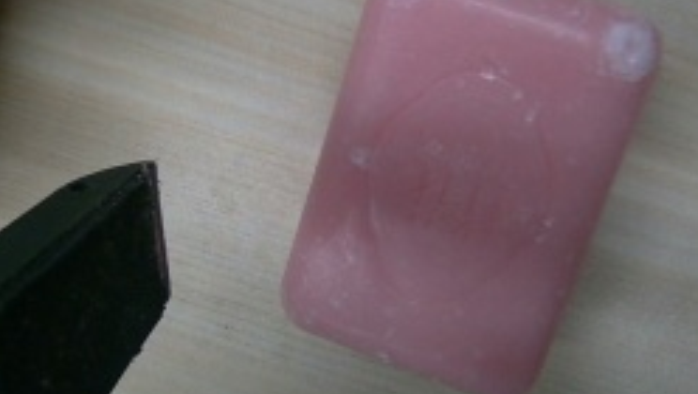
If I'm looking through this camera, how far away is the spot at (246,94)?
14.4 centimeters
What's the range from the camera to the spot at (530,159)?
10.3 centimeters
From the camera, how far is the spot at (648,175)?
12.7 centimeters
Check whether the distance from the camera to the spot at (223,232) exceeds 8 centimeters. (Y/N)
Y
